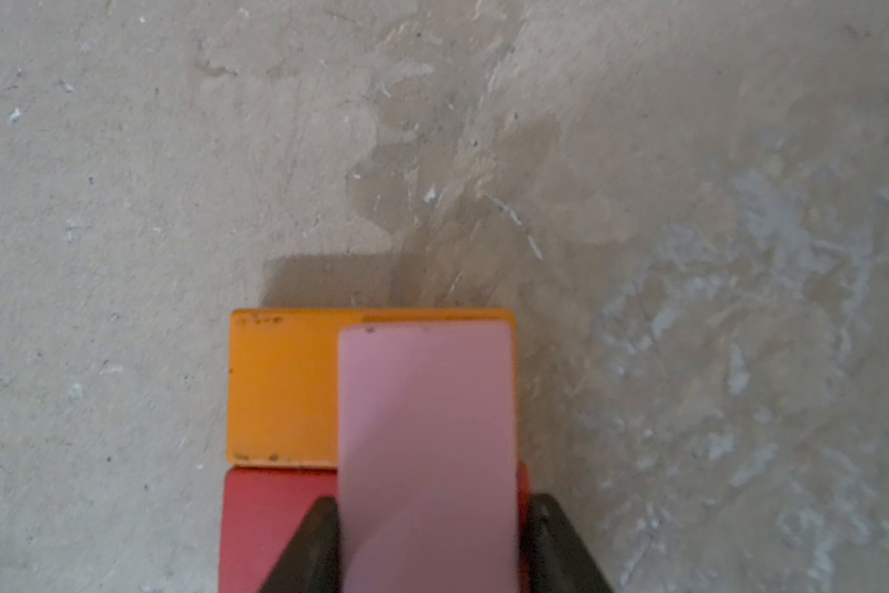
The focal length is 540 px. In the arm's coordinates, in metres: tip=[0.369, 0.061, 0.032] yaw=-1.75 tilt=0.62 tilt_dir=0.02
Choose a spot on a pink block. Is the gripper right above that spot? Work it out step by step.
Pink block: at (428, 377)
Spot straight below the gripper: (423, 530)
Offset right in the picture ≈ 0.002 m
Offset up in the picture ≈ 0.026 m
Picture right, in the arm's axes = (cos(yaw), sin(yaw)) = (cos(-1.75), sin(-1.75)) = (-0.178, -0.984)
Picture up, in the arm's axes = (-sin(yaw), cos(yaw)) = (0.984, -0.178)
Move = offset right · picture right + offset up · picture up = 0.002 · (-0.178, -0.984) + 0.026 · (0.984, -0.178) = (0.025, -0.007) m
New position = tip + move = (0.369, 0.061) + (0.025, -0.007) = (0.394, 0.054) m
Length of the move = √(0.025² + (-0.007)²) = 0.026 m
Lined up (within 0.02 m)? 0.026 ≥ 0.02, so no
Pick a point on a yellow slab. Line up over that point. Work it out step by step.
Yellow slab: at (280, 340)
Spot straight below the gripper: (423, 530)
Offset right in the picture ≈ -0.030 m
Offset up in the picture ≈ 0.029 m
Picture right, in the arm's axes = (cos(yaw), sin(yaw)) = (cos(-1.75), sin(-1.75)) = (-0.178, -0.984)
Picture up, in the arm's axes = (-sin(yaw), cos(yaw)) = (0.984, -0.178)
Move = offset right · picture right + offset up · picture up = -0.030 · (-0.178, -0.984) + 0.029 · (0.984, -0.178) = (0.034, 0.024) m
New position = tip + move = (0.369, 0.061) + (0.034, 0.024) = (0.403, 0.085) m
Length of the move = √(0.034² + 0.024²) = 0.042 m
Lined up already (within 0.02 m)? 0.042 ≥ 0.02, so no
